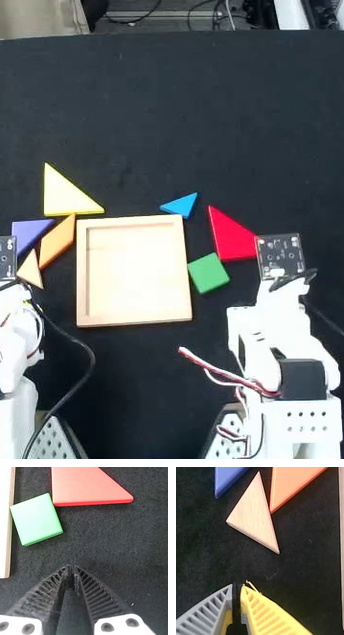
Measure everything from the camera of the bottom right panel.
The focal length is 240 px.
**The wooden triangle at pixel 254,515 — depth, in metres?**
Roughly 0.149 metres.

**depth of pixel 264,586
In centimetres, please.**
Estimated at 14.3 centimetres.

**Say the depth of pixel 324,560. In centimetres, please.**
14.6 centimetres from the camera.

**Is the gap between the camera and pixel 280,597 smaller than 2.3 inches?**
nope

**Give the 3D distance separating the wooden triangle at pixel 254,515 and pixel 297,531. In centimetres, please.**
Close to 2.9 centimetres.

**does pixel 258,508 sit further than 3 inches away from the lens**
yep

